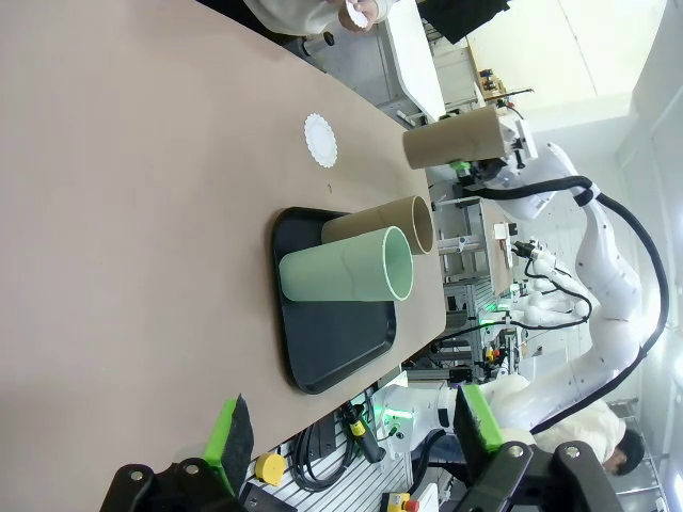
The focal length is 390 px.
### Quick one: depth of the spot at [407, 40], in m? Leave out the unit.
1.301

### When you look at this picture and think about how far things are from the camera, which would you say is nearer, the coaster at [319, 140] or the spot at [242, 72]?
spot at [242, 72]

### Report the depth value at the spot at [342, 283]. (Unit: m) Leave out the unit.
0.444

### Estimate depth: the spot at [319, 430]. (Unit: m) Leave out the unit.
0.735

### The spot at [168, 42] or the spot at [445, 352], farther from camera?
spot at [445, 352]

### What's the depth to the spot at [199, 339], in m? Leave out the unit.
0.380

